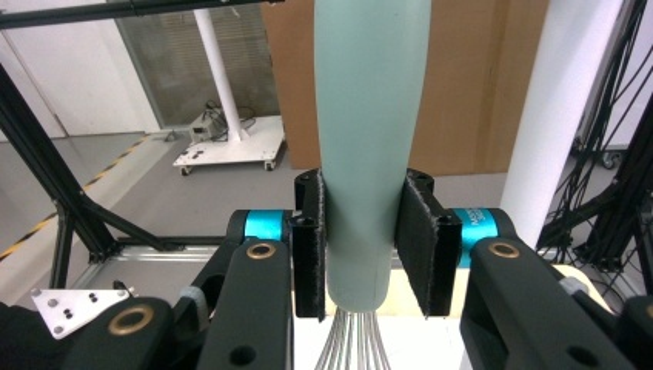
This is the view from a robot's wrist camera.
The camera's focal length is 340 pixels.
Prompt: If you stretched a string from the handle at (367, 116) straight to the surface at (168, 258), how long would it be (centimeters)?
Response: 167.8

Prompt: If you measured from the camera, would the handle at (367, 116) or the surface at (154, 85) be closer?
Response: handle at (367, 116)

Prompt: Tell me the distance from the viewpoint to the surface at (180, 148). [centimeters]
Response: 256.2

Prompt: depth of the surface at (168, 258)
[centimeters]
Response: 154.3

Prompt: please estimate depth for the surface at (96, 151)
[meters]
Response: 2.731

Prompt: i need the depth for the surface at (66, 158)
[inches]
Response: 106.5

